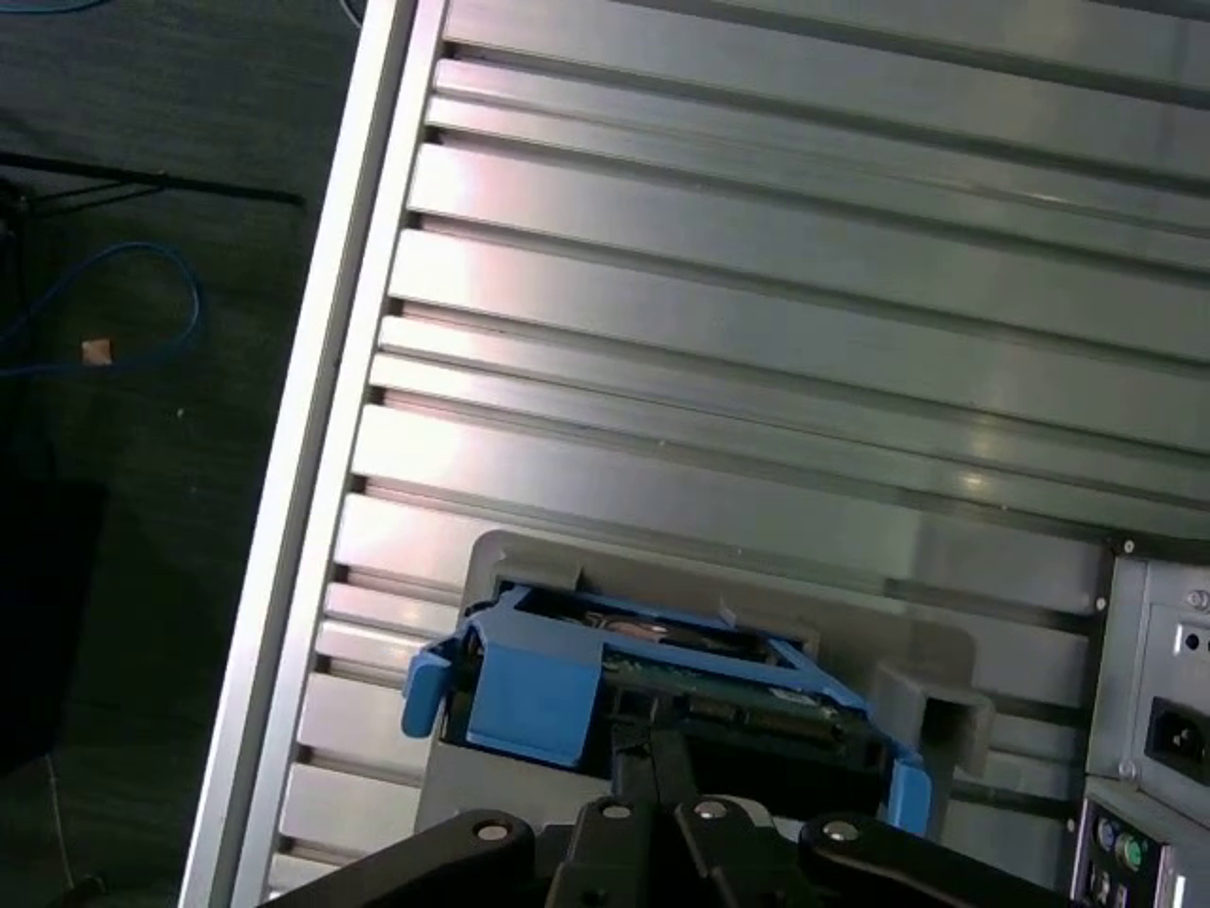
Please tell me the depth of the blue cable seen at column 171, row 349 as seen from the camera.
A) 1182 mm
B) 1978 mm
A)
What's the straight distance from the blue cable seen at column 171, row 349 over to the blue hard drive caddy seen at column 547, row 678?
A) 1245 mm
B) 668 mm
A)
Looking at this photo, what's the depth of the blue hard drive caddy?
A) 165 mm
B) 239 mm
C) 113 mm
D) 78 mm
A)
